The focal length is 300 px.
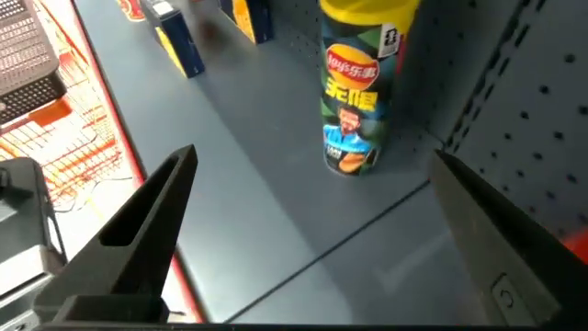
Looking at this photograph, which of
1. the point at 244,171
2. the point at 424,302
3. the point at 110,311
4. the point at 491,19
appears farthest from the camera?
the point at 244,171

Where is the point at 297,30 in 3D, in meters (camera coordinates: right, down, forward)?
(0.007, -0.198, 0.451)

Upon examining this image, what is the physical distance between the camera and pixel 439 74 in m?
0.279

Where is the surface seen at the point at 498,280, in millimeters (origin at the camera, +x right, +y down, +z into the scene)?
(55, 31, 80)

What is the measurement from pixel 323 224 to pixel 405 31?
0.221 metres

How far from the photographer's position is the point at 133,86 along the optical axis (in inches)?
19.51

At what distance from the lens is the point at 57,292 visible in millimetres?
63

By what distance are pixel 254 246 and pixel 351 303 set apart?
12.0 cm

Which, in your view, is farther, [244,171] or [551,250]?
[244,171]

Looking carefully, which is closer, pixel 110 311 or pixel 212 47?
pixel 110 311

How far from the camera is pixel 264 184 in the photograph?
0.383 m

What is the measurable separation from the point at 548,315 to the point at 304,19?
42.8cm

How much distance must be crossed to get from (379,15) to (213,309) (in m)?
0.302

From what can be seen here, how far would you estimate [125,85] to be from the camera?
497mm

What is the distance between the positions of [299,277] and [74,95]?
2.708 feet

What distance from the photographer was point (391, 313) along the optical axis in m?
0.298

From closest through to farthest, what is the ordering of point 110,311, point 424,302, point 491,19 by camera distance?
point 110,311
point 491,19
point 424,302

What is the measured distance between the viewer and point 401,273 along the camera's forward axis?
1.046ft

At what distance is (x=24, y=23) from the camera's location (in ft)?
2.638

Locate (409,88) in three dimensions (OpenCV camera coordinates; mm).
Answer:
(124, -79, 321)

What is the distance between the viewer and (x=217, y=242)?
34.4cm

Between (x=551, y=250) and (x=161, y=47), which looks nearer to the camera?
(x=551, y=250)
